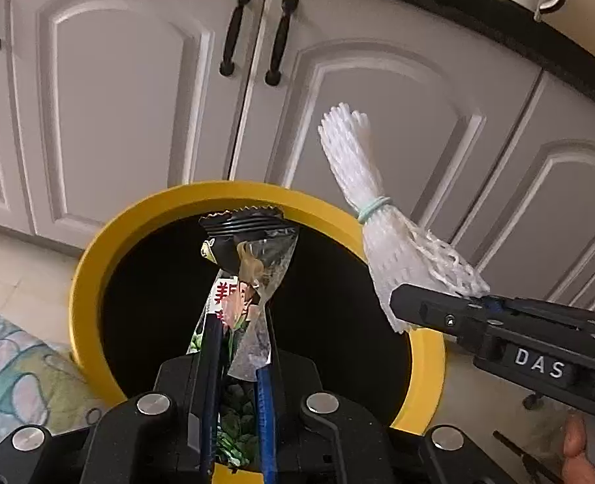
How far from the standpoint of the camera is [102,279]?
0.25 metres

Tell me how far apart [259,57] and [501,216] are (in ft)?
1.53

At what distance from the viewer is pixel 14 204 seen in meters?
0.68

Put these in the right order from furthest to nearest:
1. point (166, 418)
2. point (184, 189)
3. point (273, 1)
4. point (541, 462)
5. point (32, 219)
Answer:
1. point (541, 462)
2. point (32, 219)
3. point (273, 1)
4. point (184, 189)
5. point (166, 418)

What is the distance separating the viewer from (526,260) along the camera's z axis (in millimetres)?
693

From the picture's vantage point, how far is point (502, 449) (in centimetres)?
80.7

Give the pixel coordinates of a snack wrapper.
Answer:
(247, 274)

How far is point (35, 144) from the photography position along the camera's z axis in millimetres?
583

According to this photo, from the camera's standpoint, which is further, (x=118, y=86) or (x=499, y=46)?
(x=118, y=86)

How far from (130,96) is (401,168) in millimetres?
418

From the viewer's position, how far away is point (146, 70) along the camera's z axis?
0.50 metres

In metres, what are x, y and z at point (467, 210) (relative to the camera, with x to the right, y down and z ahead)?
(0.286, -0.050, 0.630)

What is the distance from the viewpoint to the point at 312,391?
3.55 inches

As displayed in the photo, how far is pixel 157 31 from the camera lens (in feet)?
1.52

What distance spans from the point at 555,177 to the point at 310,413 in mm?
672

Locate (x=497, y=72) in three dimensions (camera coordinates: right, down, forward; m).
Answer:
(0.285, -0.226, 0.473)

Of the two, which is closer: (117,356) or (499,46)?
(117,356)

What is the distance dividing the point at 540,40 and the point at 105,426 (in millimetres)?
590
